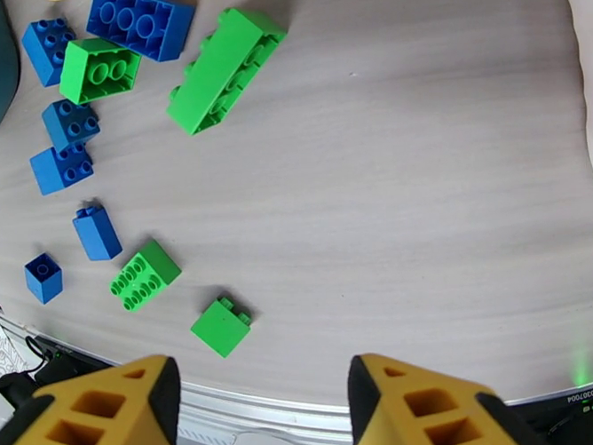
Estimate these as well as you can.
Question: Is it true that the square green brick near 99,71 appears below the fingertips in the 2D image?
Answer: No

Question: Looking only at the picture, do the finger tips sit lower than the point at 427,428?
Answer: No

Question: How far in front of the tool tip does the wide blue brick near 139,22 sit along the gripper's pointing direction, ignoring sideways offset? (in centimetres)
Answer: 13.9 centimetres

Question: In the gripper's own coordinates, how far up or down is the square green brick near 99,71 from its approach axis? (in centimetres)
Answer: Up: 5.7 centimetres

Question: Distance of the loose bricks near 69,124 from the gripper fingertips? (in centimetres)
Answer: 20.8 centimetres

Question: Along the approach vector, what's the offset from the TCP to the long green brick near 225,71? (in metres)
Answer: 0.107 metres

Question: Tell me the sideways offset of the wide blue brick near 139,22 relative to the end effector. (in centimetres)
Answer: Left: 7.1 centimetres

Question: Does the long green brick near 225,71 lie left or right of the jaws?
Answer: Left

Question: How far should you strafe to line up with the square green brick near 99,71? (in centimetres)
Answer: Left: 9.9 centimetres

